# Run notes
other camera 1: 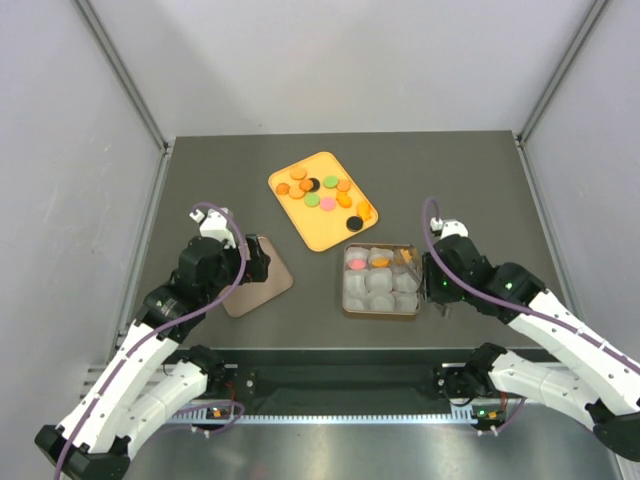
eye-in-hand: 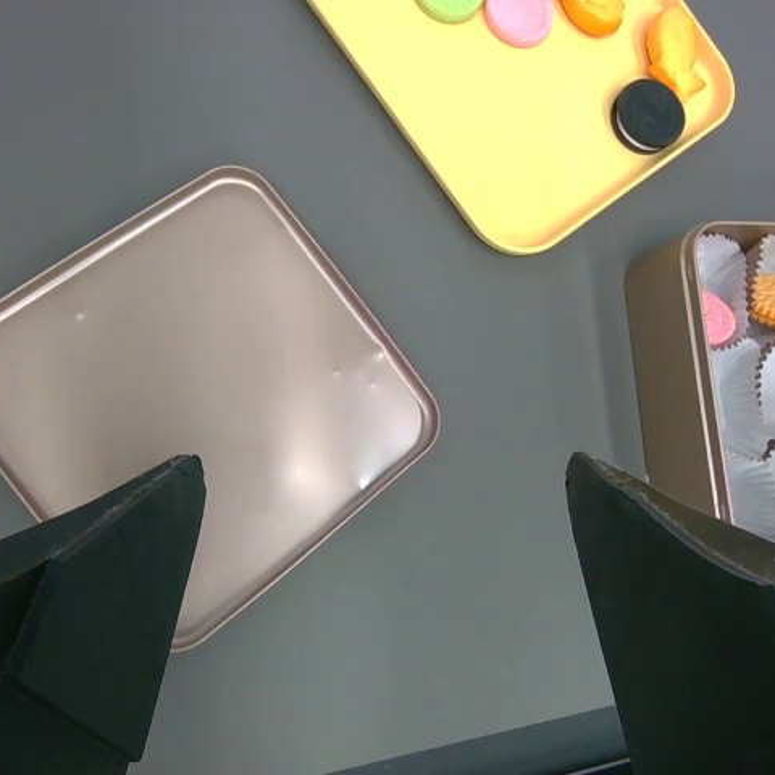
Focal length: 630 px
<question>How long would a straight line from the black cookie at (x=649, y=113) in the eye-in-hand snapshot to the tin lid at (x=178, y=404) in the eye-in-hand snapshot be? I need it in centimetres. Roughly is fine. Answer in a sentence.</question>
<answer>The actual distance between the black cookie at (x=649, y=113) in the eye-in-hand snapshot and the tin lid at (x=178, y=404) in the eye-in-hand snapshot is close to 33 centimetres.</answer>
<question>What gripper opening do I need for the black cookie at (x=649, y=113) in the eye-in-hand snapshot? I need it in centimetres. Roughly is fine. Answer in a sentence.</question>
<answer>The black cookie at (x=649, y=113) in the eye-in-hand snapshot is approximately 5 centimetres in width.</answer>
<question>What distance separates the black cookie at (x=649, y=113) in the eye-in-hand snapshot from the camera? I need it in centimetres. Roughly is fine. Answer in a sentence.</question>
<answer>The depth of the black cookie at (x=649, y=113) in the eye-in-hand snapshot is 39 centimetres.</answer>
